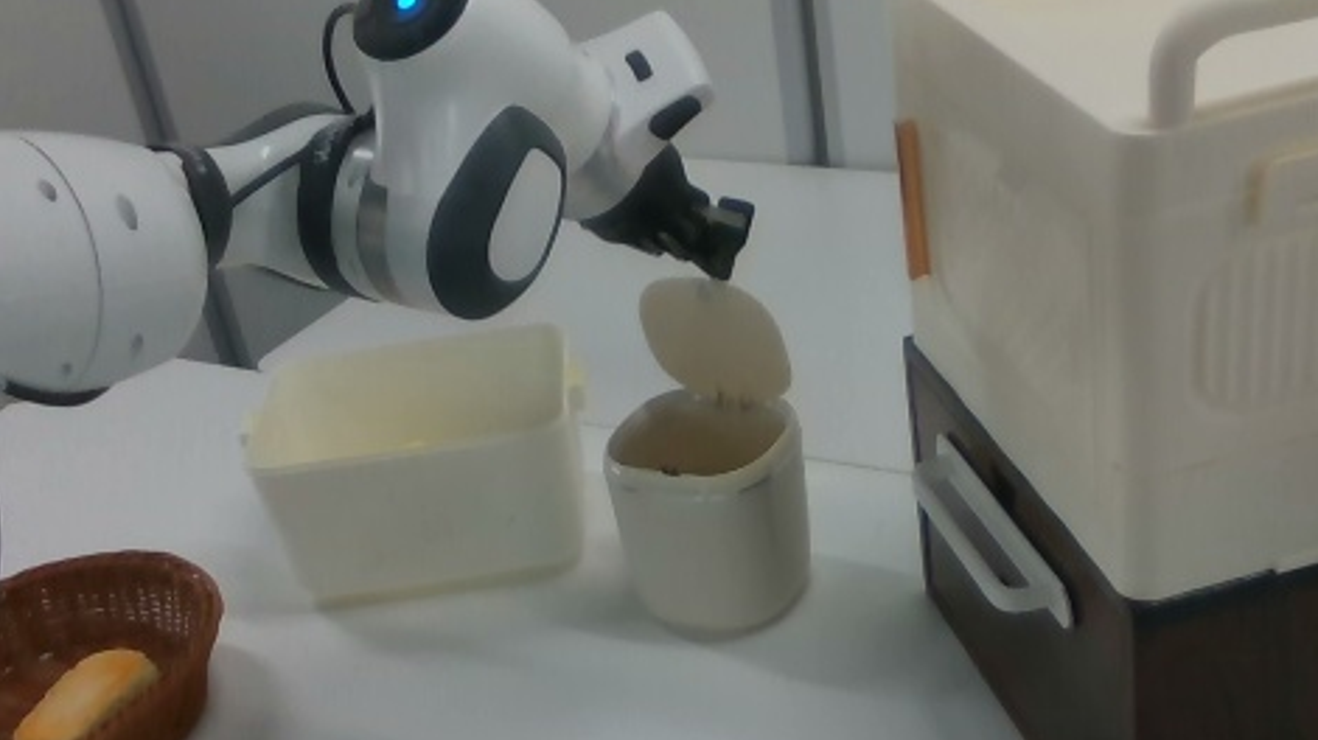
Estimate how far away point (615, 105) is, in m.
0.954
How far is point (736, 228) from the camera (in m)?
1.063
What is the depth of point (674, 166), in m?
1.030
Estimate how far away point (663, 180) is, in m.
1.021
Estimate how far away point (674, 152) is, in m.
1.036
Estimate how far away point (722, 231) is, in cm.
107.5
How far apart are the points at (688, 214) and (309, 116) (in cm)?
23.7
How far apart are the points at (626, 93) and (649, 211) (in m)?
0.083
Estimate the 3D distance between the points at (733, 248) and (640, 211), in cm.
8.6
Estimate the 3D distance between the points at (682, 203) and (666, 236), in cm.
3.6
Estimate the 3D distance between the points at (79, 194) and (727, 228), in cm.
47.2
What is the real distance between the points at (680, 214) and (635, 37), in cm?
11.7
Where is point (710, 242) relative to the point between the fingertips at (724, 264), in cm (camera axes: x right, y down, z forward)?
-0.8, -0.6, -5.5
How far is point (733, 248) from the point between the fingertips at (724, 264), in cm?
8.6
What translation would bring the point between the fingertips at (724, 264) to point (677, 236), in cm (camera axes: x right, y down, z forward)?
-2.8, -0.2, -9.3
